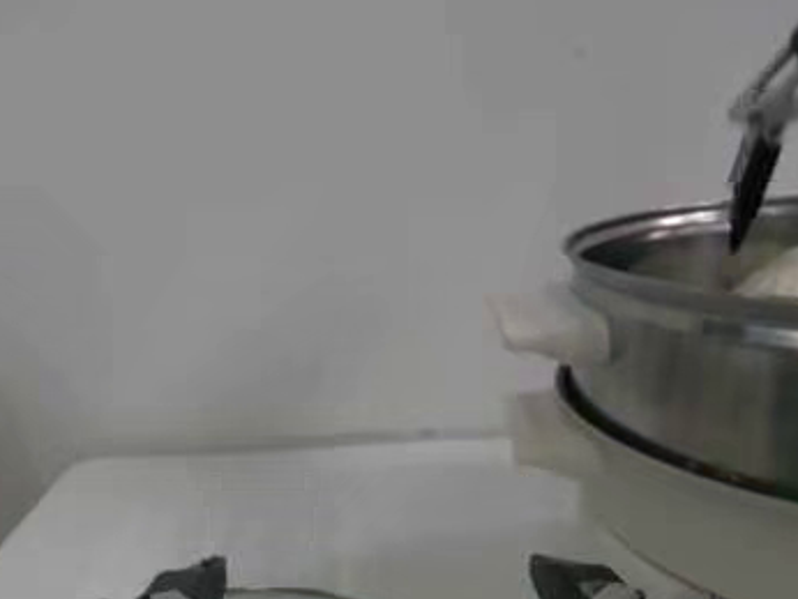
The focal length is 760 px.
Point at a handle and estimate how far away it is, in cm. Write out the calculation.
Location: (552, 328)
Edges: (499, 324), (607, 324)
Apparent size = 607 - 499 = 108 px
Real size ≈ 4.8 cm
Distance from the camera = focal length × real size / apparent size = 760 × 4.8 / 108 = 33.8 cm
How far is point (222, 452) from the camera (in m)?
0.71
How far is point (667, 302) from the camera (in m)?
0.29
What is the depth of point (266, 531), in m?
0.57
